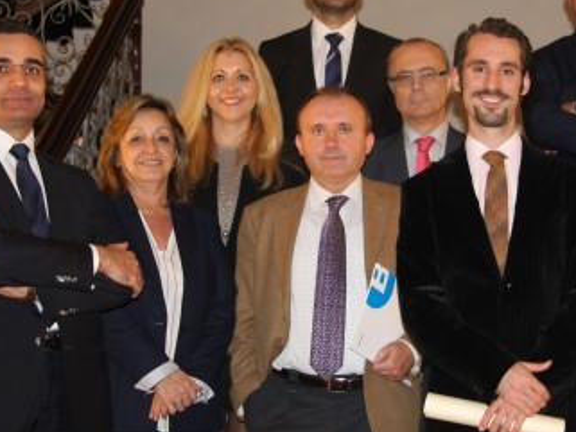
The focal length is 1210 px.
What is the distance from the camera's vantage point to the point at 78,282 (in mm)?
3308

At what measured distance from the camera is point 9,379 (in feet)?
10.8

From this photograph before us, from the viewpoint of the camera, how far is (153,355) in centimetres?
375

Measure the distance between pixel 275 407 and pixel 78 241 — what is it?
29.9 inches

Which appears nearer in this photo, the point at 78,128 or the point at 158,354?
the point at 158,354

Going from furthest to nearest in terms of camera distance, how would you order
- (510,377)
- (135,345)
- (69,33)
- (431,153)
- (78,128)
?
(69,33) → (78,128) → (431,153) → (135,345) → (510,377)

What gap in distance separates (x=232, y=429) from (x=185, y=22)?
5185 millimetres

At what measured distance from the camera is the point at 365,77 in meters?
5.19

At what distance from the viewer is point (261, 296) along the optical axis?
12.5ft

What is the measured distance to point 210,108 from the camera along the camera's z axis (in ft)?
14.7

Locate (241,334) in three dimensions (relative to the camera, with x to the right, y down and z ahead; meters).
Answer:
(-0.15, 0.37, 3.82)

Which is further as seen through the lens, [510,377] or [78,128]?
[78,128]

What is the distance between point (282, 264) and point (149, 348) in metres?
0.48

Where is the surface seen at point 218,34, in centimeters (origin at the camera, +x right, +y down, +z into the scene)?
(-50, -131, 880)

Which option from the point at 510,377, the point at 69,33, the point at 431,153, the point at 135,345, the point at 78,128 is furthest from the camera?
the point at 69,33

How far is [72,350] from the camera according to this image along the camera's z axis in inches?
133

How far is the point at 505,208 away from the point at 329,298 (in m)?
0.60

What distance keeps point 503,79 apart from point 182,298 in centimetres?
124

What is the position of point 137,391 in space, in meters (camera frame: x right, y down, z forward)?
(-0.46, 0.54, 3.77)

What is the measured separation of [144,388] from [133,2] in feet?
12.0

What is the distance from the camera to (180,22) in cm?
876

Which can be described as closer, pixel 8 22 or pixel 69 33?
pixel 8 22

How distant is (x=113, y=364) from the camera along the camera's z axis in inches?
150
